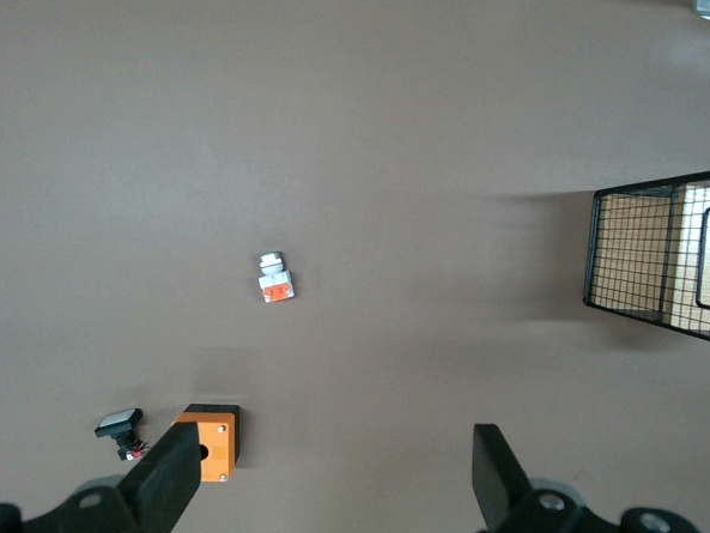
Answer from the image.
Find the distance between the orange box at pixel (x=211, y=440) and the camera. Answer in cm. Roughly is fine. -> 58 cm
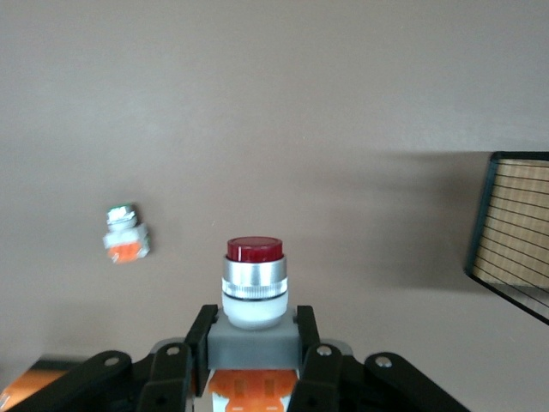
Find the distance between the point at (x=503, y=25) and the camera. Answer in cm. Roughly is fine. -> 37 cm
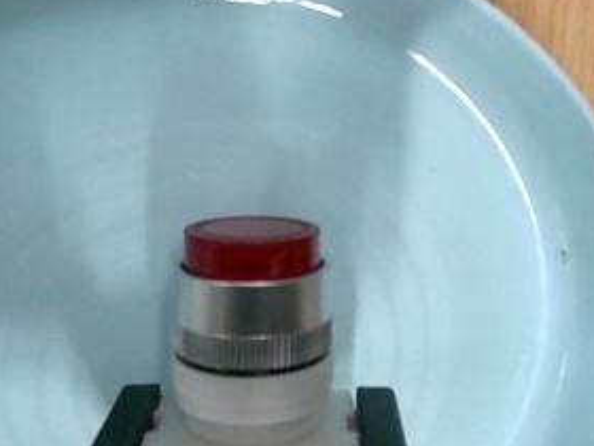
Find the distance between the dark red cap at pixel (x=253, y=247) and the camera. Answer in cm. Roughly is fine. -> 13 cm
